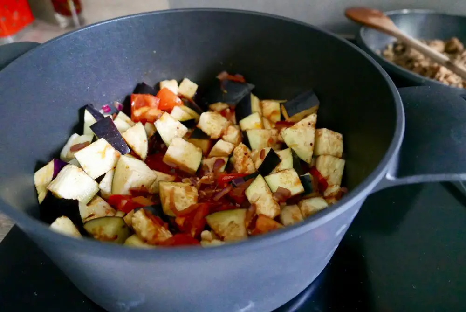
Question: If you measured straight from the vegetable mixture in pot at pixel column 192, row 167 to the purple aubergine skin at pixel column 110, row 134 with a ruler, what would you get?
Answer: 62mm

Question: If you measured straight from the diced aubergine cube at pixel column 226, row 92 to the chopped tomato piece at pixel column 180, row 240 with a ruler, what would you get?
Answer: 145mm

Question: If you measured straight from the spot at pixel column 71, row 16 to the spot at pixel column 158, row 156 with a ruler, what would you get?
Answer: 226mm

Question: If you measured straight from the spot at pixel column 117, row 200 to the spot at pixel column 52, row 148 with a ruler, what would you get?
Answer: 62mm

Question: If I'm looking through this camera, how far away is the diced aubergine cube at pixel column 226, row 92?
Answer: 381mm

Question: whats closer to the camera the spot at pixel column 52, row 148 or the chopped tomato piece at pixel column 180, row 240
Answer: the chopped tomato piece at pixel column 180, row 240

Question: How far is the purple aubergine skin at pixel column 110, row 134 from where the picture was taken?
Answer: 345mm

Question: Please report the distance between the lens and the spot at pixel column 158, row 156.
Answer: 365mm

